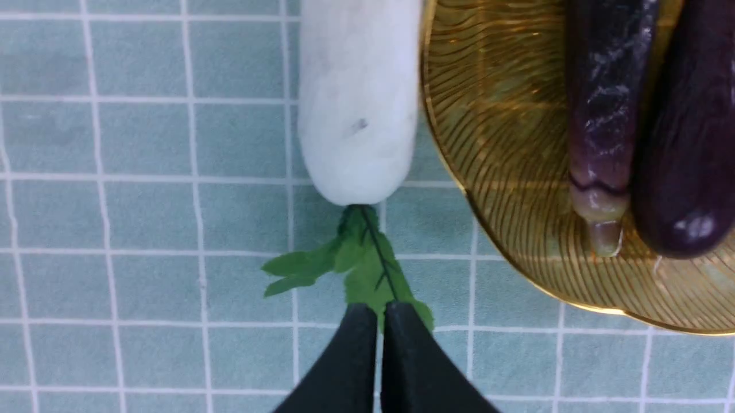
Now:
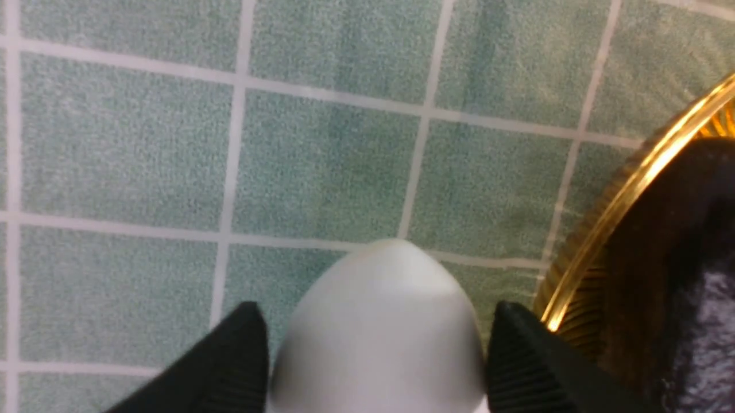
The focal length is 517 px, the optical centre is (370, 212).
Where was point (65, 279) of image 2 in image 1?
[213, 51]
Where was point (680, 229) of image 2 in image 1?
out of view
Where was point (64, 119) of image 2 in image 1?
out of view
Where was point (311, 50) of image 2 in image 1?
out of view
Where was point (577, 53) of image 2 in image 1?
out of view
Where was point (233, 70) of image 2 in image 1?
out of view
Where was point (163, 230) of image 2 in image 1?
[257, 19]
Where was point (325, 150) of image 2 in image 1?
out of view
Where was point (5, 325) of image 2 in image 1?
[186, 79]
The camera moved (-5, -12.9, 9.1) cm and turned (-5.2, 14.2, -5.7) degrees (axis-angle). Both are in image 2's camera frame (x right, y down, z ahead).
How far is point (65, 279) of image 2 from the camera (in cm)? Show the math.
Match in image 1: (213, 51)
Lens distortion: small
Corrected for the turn = (213, 51) rotated by (5.2, -14.2, 5.7) degrees = (72, -49)
Shift in y = -49 - 279 = -328 px
Pixels from centre = -49 - 212 = -261 px
Depth = (focal length * move down - pixels from centre * move ahead) / shift = (517 * (-12.9) - (-261) * 9.1) / (-328) = (-6669.3 - (-2375.1)) / (-328) = -4294.2 / (-328) = 13.1 cm
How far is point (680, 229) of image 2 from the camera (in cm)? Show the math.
Match in image 1: out of view, so can't triangulate
Depth ≈ 12.5 cm
